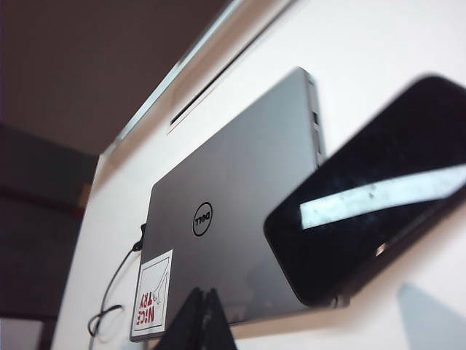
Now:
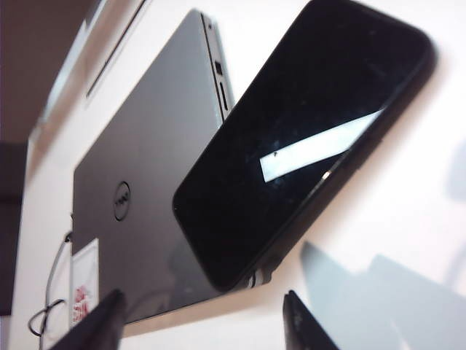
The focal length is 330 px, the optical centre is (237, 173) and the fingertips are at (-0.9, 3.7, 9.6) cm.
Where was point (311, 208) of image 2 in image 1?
[401, 244]
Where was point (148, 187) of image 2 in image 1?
[233, 209]
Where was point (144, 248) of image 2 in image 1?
[222, 263]
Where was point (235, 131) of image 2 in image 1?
[333, 172]
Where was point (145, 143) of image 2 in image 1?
[234, 171]
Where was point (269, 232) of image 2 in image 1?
[360, 260]
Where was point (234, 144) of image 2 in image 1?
[330, 182]
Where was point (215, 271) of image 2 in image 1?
[303, 288]
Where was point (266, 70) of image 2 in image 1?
[370, 128]
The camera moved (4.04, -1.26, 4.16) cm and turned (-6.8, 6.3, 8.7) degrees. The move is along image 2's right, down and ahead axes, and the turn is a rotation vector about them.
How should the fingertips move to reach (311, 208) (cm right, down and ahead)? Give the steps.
In image 1: (401, 244)
Lens distortion: small
Without the rotation = (401, 244) rotated by (6.8, -6.3, -8.7) degrees = (361, 180)
Shift in x = 361 − 311 = 50 px
Pixels from centre = 361 − 237 = 124 px
Depth = (focal length × move right − pixels from centre × move ahead) ÷ shift = (330 × 4.04 − 124 × 4.16) ÷ 50 = (1333.2 − 515.84) ÷ 50 = 817.36 ÷ 50 = 16.3 cm
Right of the camera = (x − centre x) × depth ÷ focal length = (311 − 237) × 16.3 ÷ 330 = 3.7 cm
Down from the camera = (y − centre y) × depth ÷ focal length = (208 − 173) × 16.3 ÷ 330 = 1.7 cm
From the fingertips = (right, down, depth) − fingertips = (3.7, 1.7, 16.3) − (-0.9, 3.7, 9.6) = (4.6, -2.0, 6.7) cm
Between the fingers? no
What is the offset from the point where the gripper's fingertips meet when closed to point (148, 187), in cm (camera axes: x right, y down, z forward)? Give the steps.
In image 1: (233, 209)
Lens distortion: small
Without the rotation = (233, 209) rotated by (6.8, -6.3, -8.7) degrees = (199, 173)
Shift in x = 199 − 148 = 51 px
Pixels from centre = 199 − 237 = -38 px
Depth = (focal length × move right − pixels from centre × move ahead) ÷ shift = (330 × 4.04 − (-38) × 4.16) ÷ 51 = (1333.2 − (-158.08)) ÷ 51 = 1491.28 ÷ 51 = 29.2 cm
Right of the camera = (x − centre x) × depth ÷ focal length = (148 − 237) × 29.2 ÷ 330 = -7.9 cm
Down from the camera = (y − centre y) × depth ÷ focal length = (187 − 173) × 29.2 ÷ 330 = 1.2 cm
From the fingertips = (right, down, depth) − fingertips = (-7.9, 1.2, 29.2) − (-0.9, 3.7, 9.6) = (-7.0, -2.5, 19.6) cm
Between the fingers? no
